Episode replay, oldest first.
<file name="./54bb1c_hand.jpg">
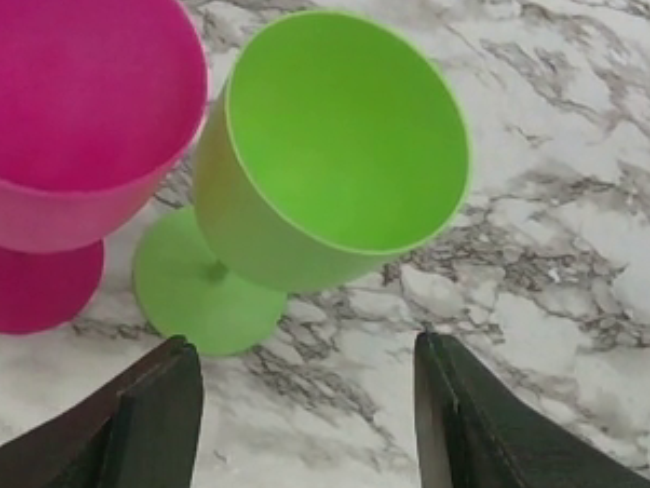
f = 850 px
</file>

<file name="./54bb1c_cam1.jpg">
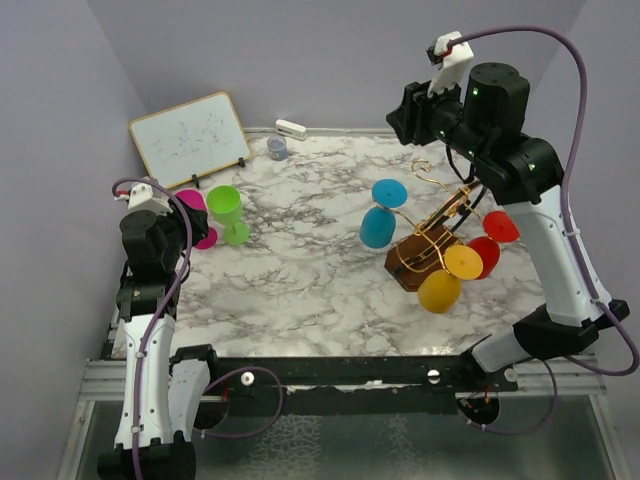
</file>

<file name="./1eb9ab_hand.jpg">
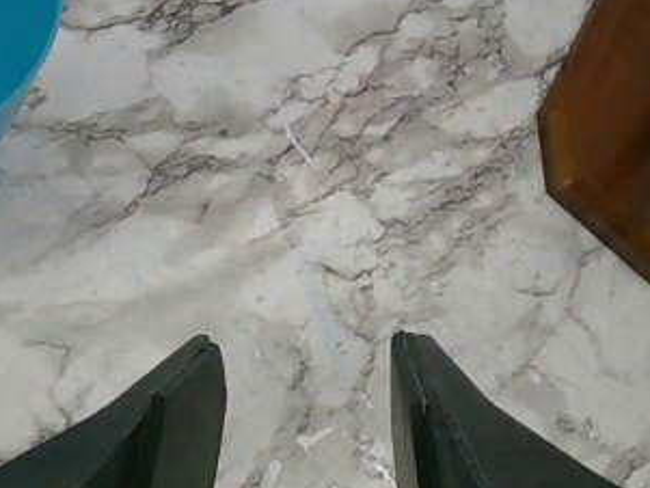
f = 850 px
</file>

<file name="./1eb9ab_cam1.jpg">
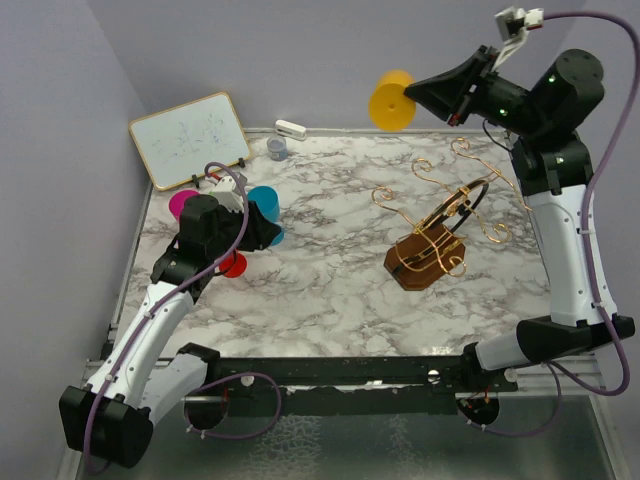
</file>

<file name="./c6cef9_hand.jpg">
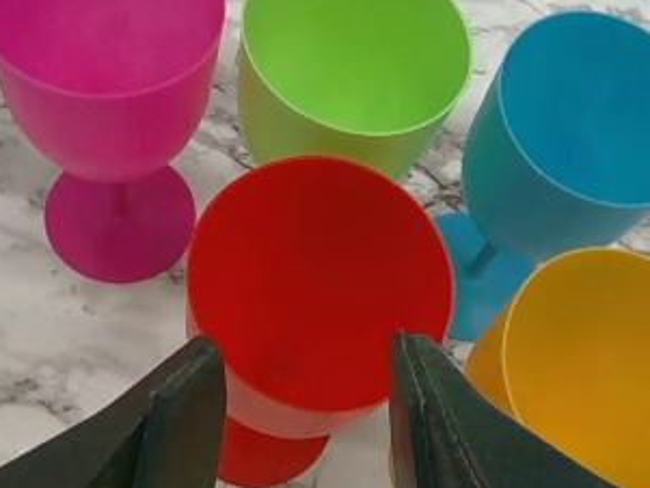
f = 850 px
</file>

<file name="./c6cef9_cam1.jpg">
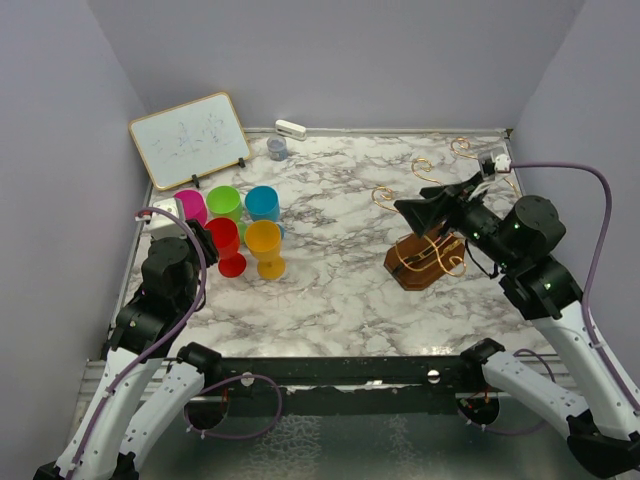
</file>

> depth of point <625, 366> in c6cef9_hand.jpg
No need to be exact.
Looking through the camera, point <625, 366> in c6cef9_hand.jpg is about 312 millimeters away.
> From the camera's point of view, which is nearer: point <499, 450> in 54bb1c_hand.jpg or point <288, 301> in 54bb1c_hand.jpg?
Of point <499, 450> in 54bb1c_hand.jpg and point <288, 301> in 54bb1c_hand.jpg, the lower depth value goes to point <499, 450> in 54bb1c_hand.jpg.
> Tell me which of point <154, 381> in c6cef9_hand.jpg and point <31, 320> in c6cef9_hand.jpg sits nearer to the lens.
Looking at point <154, 381> in c6cef9_hand.jpg and point <31, 320> in c6cef9_hand.jpg, what sits nearer the lens is point <154, 381> in c6cef9_hand.jpg.
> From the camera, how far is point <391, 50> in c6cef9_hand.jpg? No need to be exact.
The camera is separated from point <391, 50> in c6cef9_hand.jpg by 342 millimeters.
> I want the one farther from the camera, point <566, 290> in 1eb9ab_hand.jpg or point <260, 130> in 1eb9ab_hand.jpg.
Checking point <566, 290> in 1eb9ab_hand.jpg against point <260, 130> in 1eb9ab_hand.jpg, the farther from the camera turns out to be point <566, 290> in 1eb9ab_hand.jpg.
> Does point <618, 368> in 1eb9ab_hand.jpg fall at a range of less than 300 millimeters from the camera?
no
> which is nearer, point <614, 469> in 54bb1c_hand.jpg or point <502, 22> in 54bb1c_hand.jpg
Measured from the camera, the closer of point <614, 469> in 54bb1c_hand.jpg and point <502, 22> in 54bb1c_hand.jpg is point <614, 469> in 54bb1c_hand.jpg.
